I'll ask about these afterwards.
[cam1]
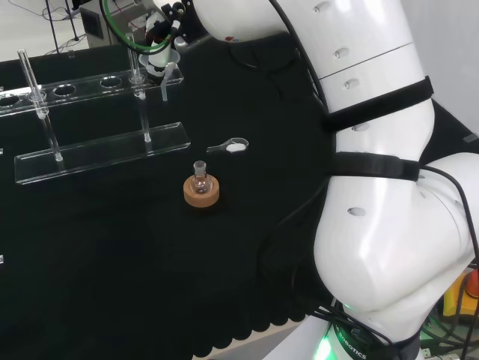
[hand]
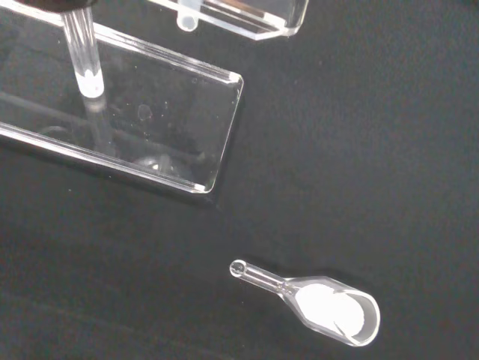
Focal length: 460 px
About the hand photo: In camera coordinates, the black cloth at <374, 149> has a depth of 36.1cm.
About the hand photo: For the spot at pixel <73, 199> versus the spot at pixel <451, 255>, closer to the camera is the spot at pixel <73, 199>.
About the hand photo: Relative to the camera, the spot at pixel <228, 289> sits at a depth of 30.8cm.
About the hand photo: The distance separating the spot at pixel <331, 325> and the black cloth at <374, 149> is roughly 14.0cm.
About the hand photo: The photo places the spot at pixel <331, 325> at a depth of 31.0cm.
